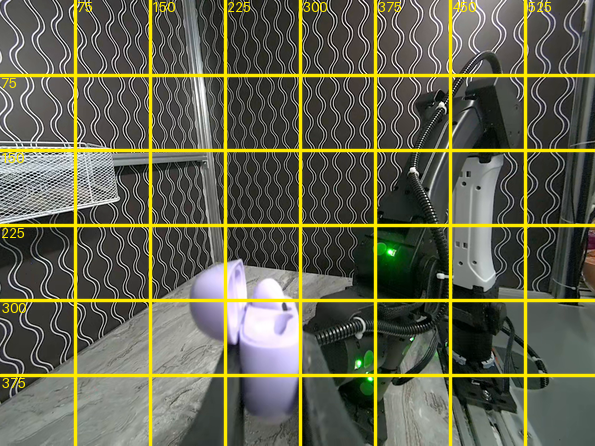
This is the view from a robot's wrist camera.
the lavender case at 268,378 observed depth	2.9 inches
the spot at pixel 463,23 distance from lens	23.8 inches
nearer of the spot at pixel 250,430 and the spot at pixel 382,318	the spot at pixel 382,318
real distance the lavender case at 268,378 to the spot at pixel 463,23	32.3 inches
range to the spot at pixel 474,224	15.8 inches
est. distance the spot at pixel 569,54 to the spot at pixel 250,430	36.2 inches
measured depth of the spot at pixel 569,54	22.6 inches
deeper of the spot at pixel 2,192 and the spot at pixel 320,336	the spot at pixel 2,192
